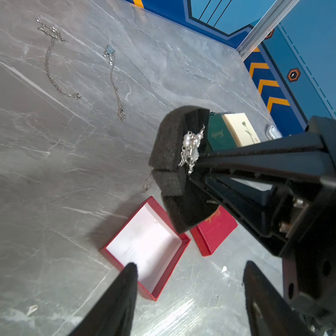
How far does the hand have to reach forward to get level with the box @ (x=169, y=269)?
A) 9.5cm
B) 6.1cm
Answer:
A)
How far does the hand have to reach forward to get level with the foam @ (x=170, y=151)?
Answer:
2.7cm.
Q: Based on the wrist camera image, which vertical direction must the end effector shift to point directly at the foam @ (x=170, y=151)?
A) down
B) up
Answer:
B)
